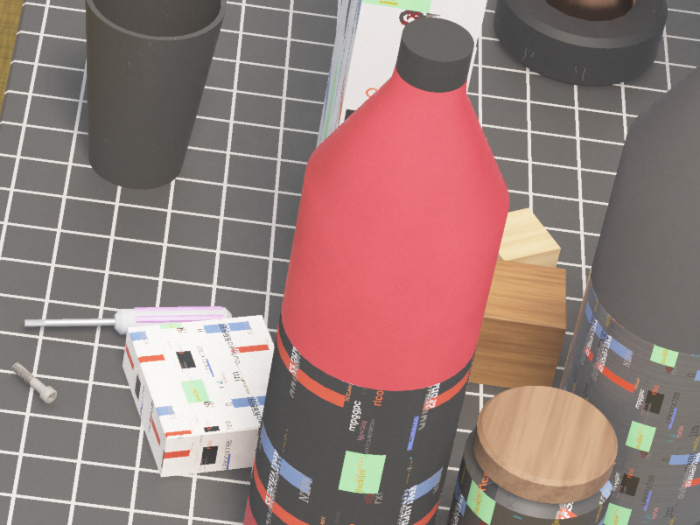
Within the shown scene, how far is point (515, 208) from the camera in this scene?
1.611 m

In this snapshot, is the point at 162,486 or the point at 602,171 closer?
the point at 162,486

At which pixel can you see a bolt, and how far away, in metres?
[44, 390], 1.437 metres

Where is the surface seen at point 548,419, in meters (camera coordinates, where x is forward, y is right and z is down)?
(1.322, 0.090, 0.071)

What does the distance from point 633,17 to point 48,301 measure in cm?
41.7

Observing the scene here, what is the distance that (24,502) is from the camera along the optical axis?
4.551 feet

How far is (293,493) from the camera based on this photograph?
1.308 m

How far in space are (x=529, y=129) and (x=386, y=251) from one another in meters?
0.478

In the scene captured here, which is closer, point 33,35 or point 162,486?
point 162,486

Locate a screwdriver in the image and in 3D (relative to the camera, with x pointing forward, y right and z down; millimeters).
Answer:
[142, 318], at (1478, -105, 28)

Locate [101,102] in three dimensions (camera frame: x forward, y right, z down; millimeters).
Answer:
(1542, -131, -85)

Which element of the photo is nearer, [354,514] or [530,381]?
[354,514]

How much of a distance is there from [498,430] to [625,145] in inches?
5.56

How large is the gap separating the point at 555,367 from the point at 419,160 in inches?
12.43

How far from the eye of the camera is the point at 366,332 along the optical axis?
1.234m

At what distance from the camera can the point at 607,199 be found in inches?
64.16

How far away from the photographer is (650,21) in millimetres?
1706

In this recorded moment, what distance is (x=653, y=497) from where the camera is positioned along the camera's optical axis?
1.360 meters

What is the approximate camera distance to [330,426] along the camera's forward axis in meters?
1.273
